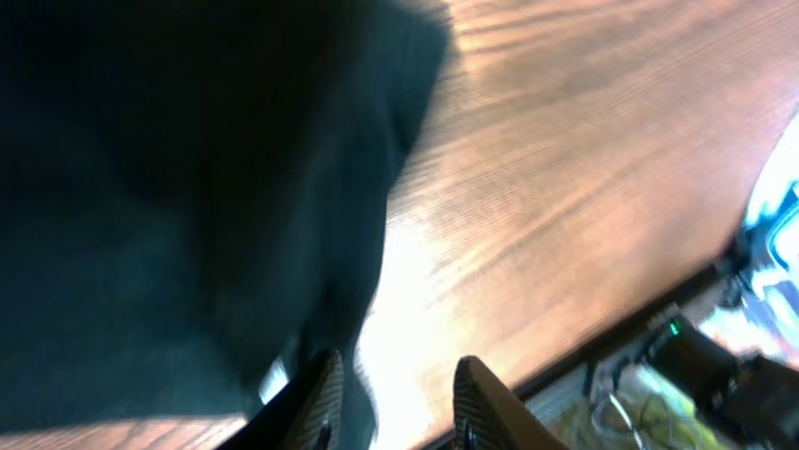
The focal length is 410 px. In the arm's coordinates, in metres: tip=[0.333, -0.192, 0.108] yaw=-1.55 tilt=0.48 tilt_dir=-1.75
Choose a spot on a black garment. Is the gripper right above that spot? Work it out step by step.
Black garment: pixel (212, 119)
Spot straight below the gripper: (282, 181)
Error right in the picture ≈ -0.023 m
Error up in the picture ≈ 0.030 m
Picture right, in the arm's axes = (cos(yaw), sin(yaw)) = (cos(-1.55), sin(-1.55)) = (0.021, -1.000)
Picture up, in the arm's axes = (-sin(yaw), cos(yaw)) = (1.000, 0.021)
Move = error right · picture right + error up · picture up = -0.023 · (0.021, -1.000) + 0.030 · (1.000, 0.021) = (0.030, 0.024) m
Target = tip + move = (0.333, -0.192) + (0.030, 0.024) = (0.363, -0.168) m
Length of the move = √(0.030² + 0.024²) = 0.038 m
Lined up (within 0.02 m)? 0.038 ≥ 0.02, so no
